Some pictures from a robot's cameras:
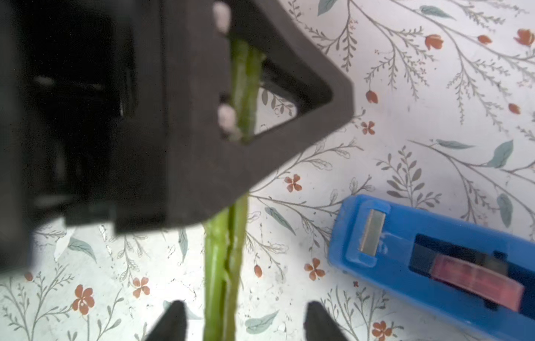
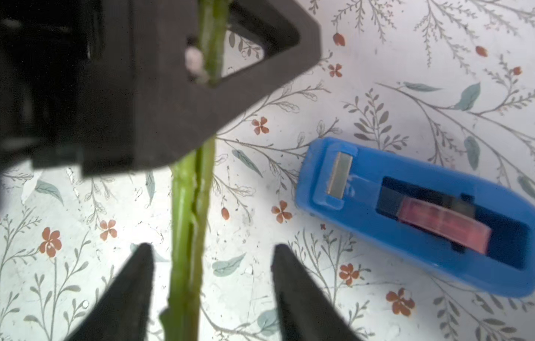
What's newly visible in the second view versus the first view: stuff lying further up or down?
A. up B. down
B
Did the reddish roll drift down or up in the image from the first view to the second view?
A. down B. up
B
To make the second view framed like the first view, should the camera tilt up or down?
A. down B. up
B
